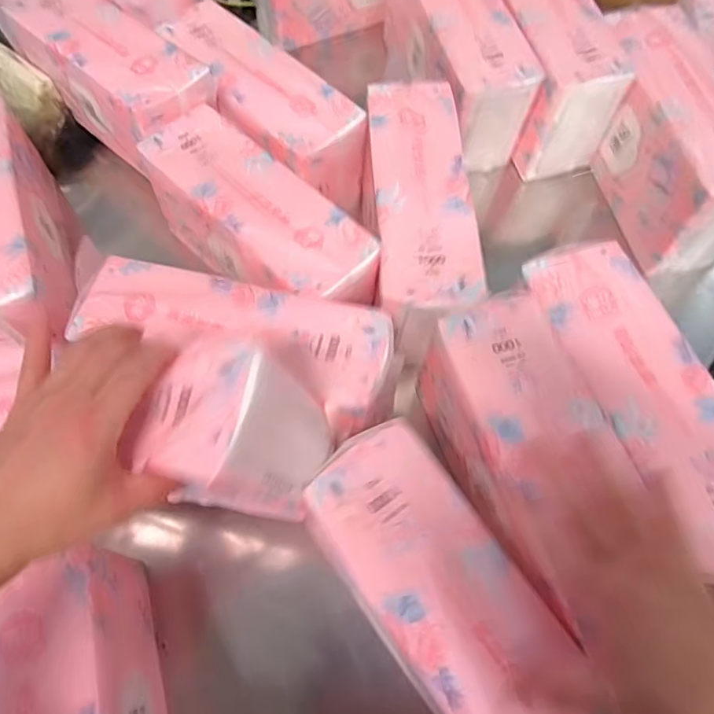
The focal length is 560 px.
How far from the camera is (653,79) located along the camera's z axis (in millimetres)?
561

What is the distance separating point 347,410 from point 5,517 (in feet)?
0.771

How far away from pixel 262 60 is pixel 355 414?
393 millimetres

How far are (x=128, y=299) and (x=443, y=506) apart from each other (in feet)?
0.971

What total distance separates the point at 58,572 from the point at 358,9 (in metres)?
0.746

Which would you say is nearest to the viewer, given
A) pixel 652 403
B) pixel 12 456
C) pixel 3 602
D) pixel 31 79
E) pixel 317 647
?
pixel 12 456

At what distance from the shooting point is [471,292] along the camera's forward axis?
465mm

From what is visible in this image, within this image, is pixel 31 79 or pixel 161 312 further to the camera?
pixel 31 79

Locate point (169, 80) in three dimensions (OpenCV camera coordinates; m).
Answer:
(-0.185, -0.273, 0.517)

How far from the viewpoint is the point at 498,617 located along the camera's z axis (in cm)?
36.4

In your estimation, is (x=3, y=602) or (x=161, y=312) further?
(x=161, y=312)

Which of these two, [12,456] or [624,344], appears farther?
[624,344]

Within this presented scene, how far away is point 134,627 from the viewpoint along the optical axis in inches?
16.64

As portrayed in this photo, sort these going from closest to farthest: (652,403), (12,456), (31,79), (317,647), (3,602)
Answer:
(12,456) → (3,602) → (652,403) → (317,647) → (31,79)

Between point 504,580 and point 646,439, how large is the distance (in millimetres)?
146

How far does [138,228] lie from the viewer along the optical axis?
0.765 metres

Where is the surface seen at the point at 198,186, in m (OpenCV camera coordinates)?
(-0.147, -0.158, 0.493)

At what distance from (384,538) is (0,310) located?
1.193ft

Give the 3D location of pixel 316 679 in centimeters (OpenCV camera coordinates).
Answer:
(-3.5, 26.0, 46.9)

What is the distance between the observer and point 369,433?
1.316 ft

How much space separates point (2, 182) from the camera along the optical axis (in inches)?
19.22

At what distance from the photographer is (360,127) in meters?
0.547

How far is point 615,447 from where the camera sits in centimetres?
41.2
